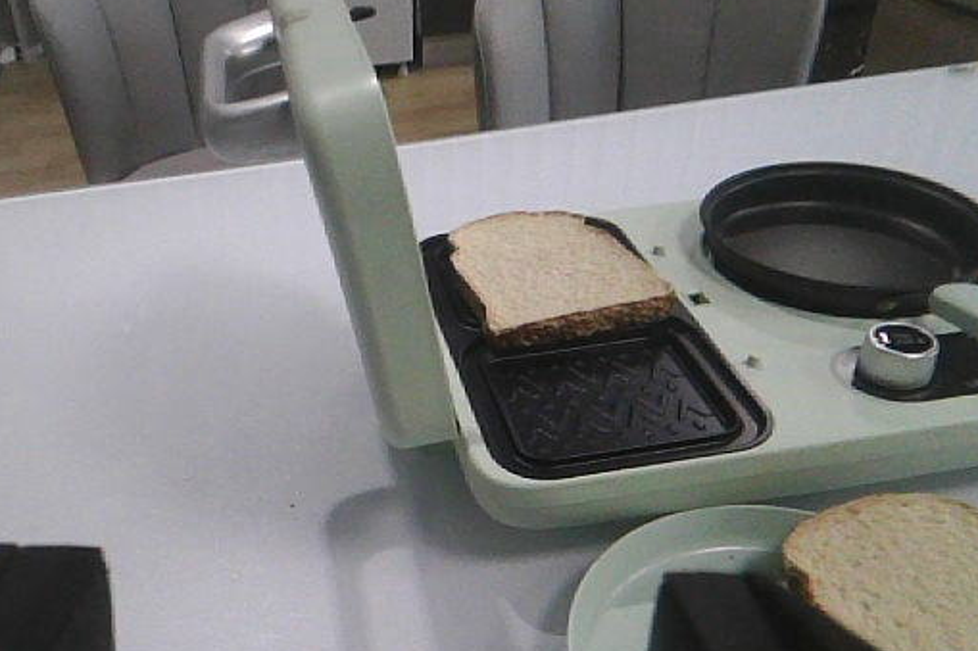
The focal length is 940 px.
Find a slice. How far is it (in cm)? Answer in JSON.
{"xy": [546, 277], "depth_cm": 54.6}
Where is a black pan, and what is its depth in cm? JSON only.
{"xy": [832, 239], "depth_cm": 59.5}
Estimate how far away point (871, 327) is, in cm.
50.8
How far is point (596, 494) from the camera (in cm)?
42.9
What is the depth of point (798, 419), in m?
0.451
